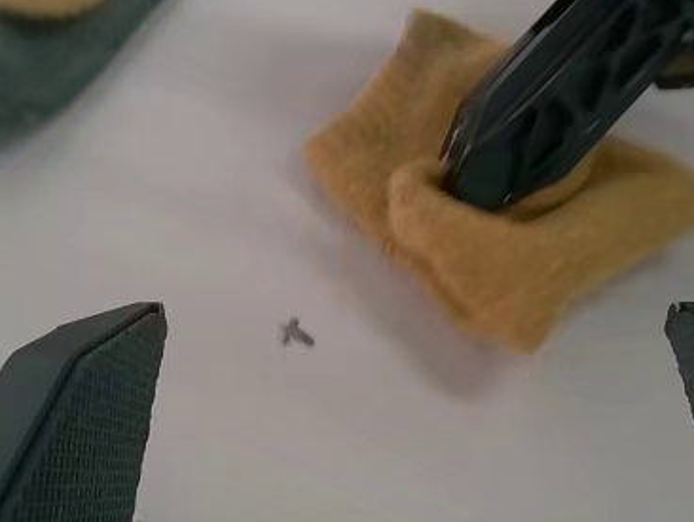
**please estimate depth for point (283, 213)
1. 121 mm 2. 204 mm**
2.

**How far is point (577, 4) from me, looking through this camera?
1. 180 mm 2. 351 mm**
1.

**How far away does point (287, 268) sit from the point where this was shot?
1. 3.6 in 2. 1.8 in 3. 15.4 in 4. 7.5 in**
4.

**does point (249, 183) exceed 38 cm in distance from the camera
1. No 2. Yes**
1.

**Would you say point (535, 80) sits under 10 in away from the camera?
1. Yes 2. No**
1.

